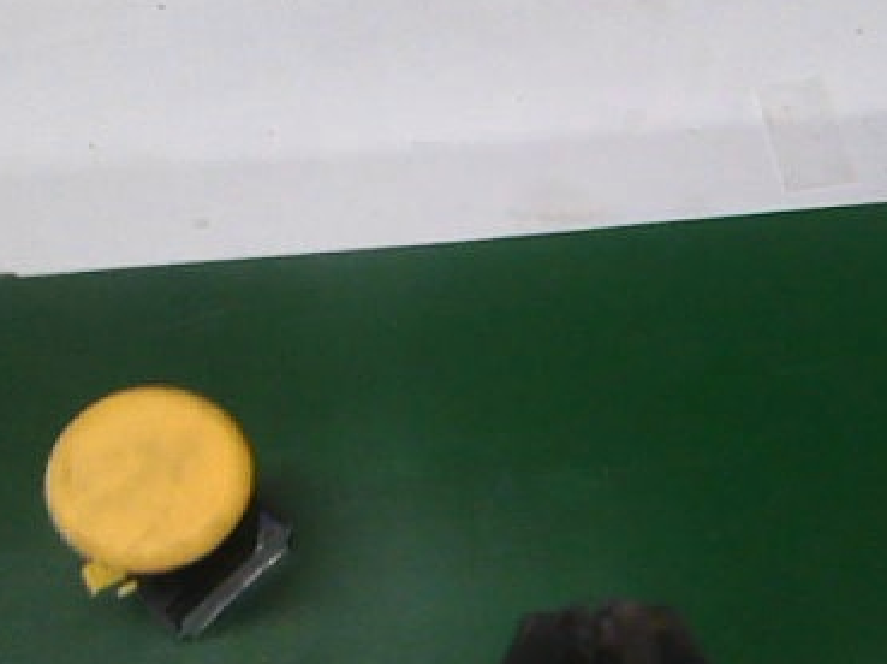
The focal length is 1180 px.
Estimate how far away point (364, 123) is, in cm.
42.2
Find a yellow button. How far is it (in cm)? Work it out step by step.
Pixel: (147, 477)
Endpoints: (149, 388), (149, 571)
Span in the image = 571 - 388 = 183 px
Real span ≈ 3.8 cm
Depth = focal length · real span / span in the image = 1180 · 3.8 / 183 = 24.5 cm
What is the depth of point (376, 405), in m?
0.319
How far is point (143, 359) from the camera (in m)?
0.313
